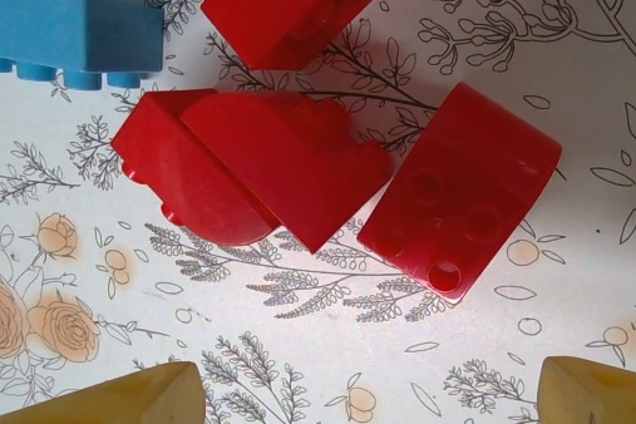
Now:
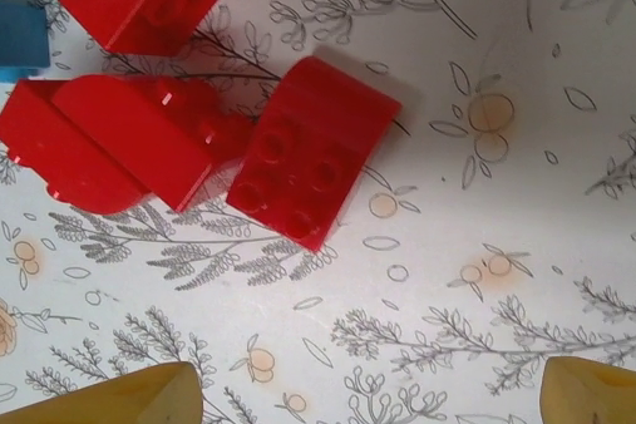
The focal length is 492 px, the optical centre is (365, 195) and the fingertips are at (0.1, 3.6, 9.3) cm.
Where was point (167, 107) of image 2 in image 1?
[310, 134]
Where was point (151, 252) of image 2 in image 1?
[252, 276]
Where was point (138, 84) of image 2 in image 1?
[280, 108]
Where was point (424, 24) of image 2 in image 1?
[600, 57]
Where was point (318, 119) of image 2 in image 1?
[477, 160]
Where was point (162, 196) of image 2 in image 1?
[295, 232]
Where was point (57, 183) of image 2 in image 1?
[174, 205]
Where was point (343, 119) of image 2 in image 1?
[506, 162]
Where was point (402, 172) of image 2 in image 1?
[551, 219]
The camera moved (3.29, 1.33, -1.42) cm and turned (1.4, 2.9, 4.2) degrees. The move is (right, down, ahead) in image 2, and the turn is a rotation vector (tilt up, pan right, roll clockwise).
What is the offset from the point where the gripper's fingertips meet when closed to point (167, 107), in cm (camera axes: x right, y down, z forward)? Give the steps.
In image 1: (310, 134)
Lens distortion: small
With the camera's turn undone = (310, 134) rotated by (-1.4, -2.9, -4.2) degrees = (281, 151)
Parallax in x = 281 − 167 = 114 px
Pixels from centre = 281 − 365 = -84 px
Depth = (focal length × move right − pixels from centre × move ahead) ÷ parallax = (492 × 3.29 − (-84) × (-1.42)) ÷ 114 = (1618.68 − 119.28) ÷ 114 = 1499.4 ÷ 114 = 13.2 cm
Right of the camera = (x − centre x) × depth ÷ focal length = (167 − 365) × 13.2 ÷ 492 = -5.3 cm
Down from the camera = (y − centre y) × depth ÷ focal length = (107 − 195) × 13.2 ÷ 492 = -2.4 cm
From the fingertips = (right, down, depth) − fingertips = (-5.3, -2.4, 13.2) − (0.1, 3.6, 9.3) = (-5.4, -6.0, 3.9) cm
Would the fingertips close on that exact spot? no
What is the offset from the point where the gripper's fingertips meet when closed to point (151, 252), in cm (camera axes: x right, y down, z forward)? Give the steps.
In image 1: (252, 276)
Lens distortion: small
With the camera's turn undone = (252, 276) rotated by (-1.4, -2.9, -4.2) degrees = (232, 299)
Parallax in x = 232 − 151 = 81 px
Pixels from centre = 232 − 365 = -133 px
Depth = (focal length × move right − pixels from centre × move ahead) ÷ parallax = (492 × 3.29 − (-133) × (-1.42)) ÷ 81 = (1618.68 − 188.86) ÷ 81 = 1429.82 ÷ 81 = 17.7 cm
Right of the camera = (x − centre x) × depth ÷ focal length = (151 − 365) × 17.7 ÷ 492 = -7.7 cm
Down from the camera = (y − centre y) × depth ÷ focal length = (252 − 195) × 17.7 ÷ 492 = 2.1 cm
From the fingertips = (right, down, depth) − fingertips = (-7.7, 2.1, 17.7) − (0.1, 3.6, 9.3) = (-7.8, -1.5, 8.4) cm
Would the fingertips close on that exact spot? no
